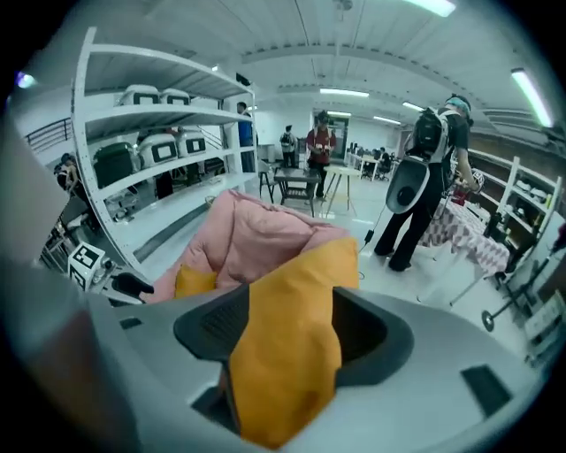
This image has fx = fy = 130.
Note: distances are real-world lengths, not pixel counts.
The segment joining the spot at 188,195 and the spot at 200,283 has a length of 115.5 cm.
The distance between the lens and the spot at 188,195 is 121.5 cm.
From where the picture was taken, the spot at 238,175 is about 193.3 cm away.
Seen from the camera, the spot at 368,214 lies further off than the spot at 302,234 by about 183.8 cm.
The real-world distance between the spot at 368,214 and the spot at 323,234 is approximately 235.4 cm.
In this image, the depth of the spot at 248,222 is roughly 52.1 cm.
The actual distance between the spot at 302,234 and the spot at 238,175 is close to 188.9 cm.
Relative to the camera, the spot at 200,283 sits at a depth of 47.1 cm.
